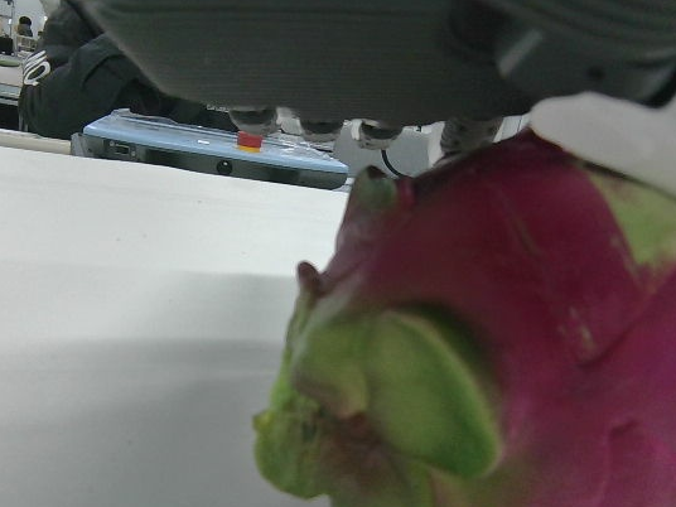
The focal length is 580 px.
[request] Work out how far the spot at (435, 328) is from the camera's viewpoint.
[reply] 8.9 centimetres.
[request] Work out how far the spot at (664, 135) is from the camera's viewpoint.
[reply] 7.8 centimetres.
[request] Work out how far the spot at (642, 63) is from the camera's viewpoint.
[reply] 7.1 centimetres.
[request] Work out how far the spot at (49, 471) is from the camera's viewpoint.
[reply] 13.5 centimetres.
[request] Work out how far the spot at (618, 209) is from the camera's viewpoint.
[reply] 8.7 centimetres.
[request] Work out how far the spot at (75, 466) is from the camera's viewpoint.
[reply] 13.8 centimetres.
